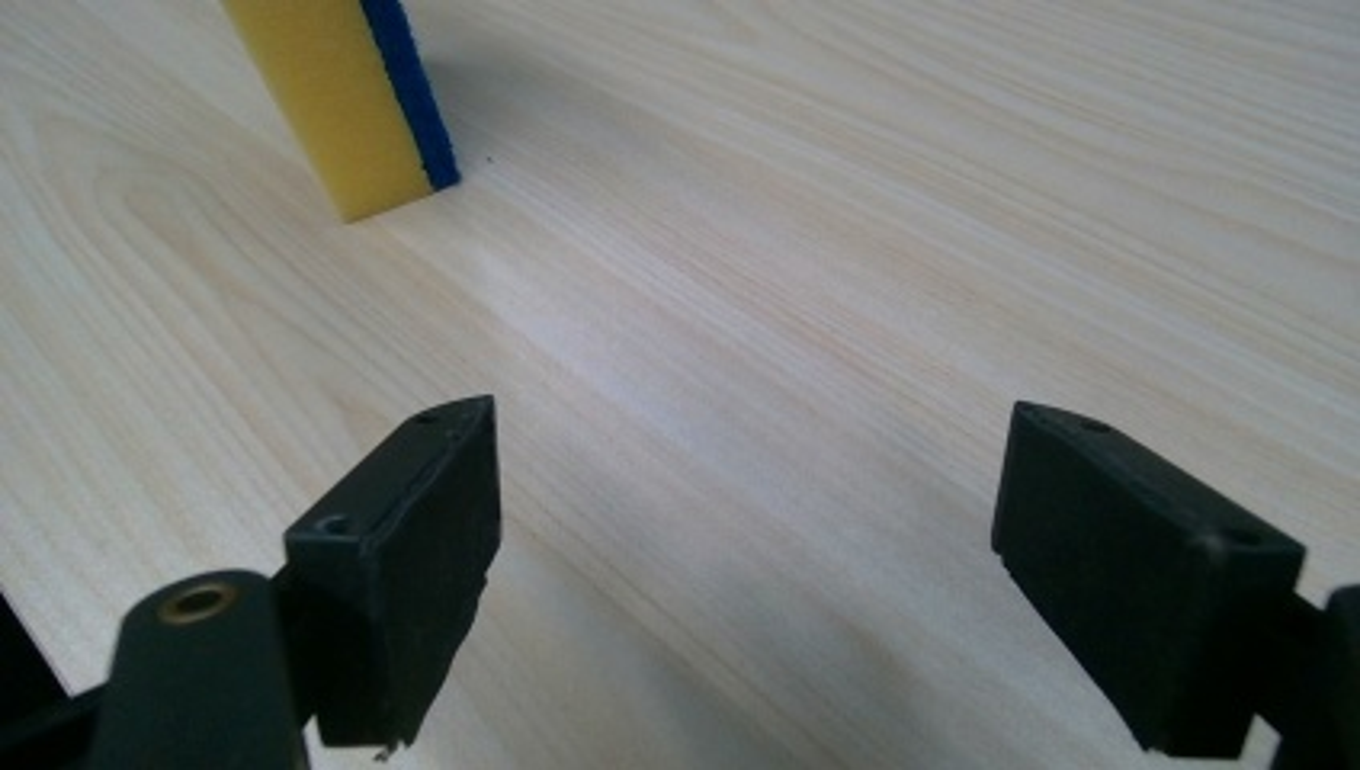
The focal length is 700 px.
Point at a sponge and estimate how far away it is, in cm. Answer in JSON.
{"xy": [331, 46], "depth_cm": 15.0}
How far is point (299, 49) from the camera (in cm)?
14.7
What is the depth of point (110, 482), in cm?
14.6
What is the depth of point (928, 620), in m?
0.13
